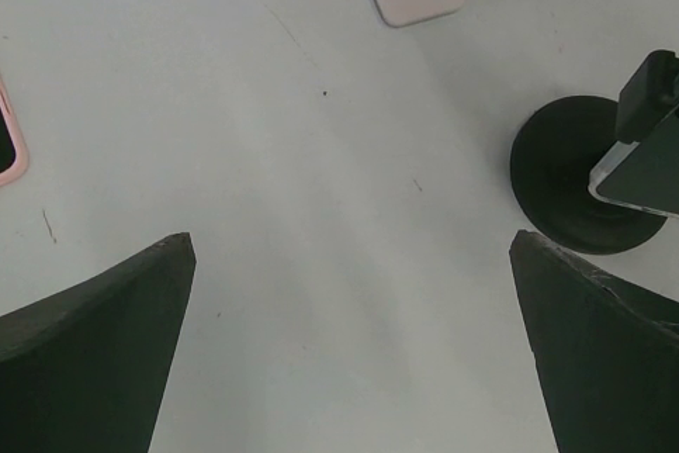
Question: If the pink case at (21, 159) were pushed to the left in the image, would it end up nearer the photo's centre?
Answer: no

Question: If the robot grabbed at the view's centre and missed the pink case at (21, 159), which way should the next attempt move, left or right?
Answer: left

